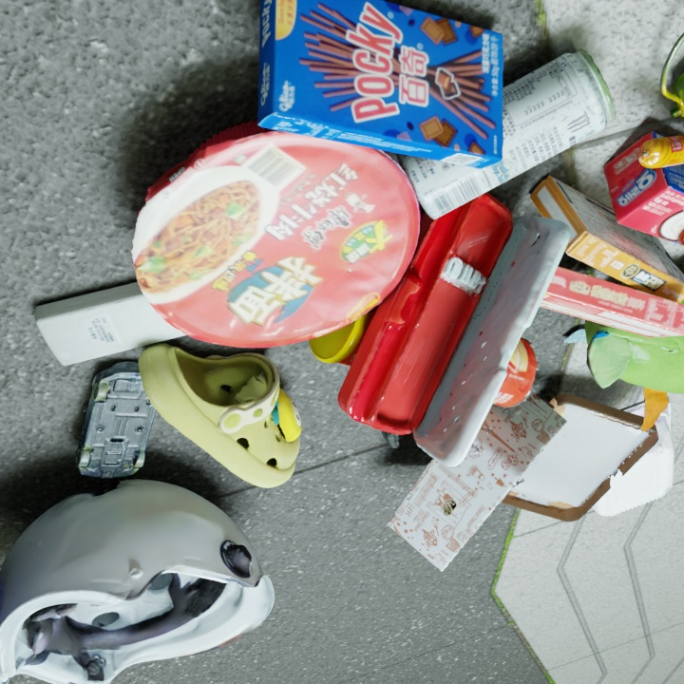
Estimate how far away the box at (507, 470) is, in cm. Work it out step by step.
Edge pixels: (425, 558), (608, 406)
Physical span parallel to the image plane ~ 25.2 cm
Span in the image = sqrt((608 - 425)**2 + (558 - 406)**2) = 238 px
Focal length ~ 870 px
Depth = focal length * physical span / span in the image = 870 * 25.2 / 238 = 92.1 cm
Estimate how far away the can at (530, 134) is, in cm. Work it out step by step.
Edge pixels: (414, 188), (605, 81)
Physical span parallel to the image plane ~ 15.2 cm
Span in the image = sqrt((605 - 414)**2 + (188 - 81)**2) = 219 px
Depth = focal length * physical span / span in the image = 870 * 15.2 / 219 = 60.4 cm
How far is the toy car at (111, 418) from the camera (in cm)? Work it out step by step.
Edge pixels: (129, 360), (109, 478)
Physical span parallel to the image plane ~ 10.0 cm
Span in the image = sqrt((129 - 109)**2 + (478 - 360)**2) = 120 px
Depth = focal length * physical span / span in the image = 870 * 10.0 / 120 = 72.5 cm
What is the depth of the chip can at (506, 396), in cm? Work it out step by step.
Edge pixels: (308, 342), (534, 377)
Physical span parallel to the image plane ~ 19.9 cm
Span in the image = sqrt((534 - 308)**2 + (377 - 342)**2) = 229 px
Depth = focal length * physical span / span in the image = 870 * 19.9 / 229 = 75.6 cm
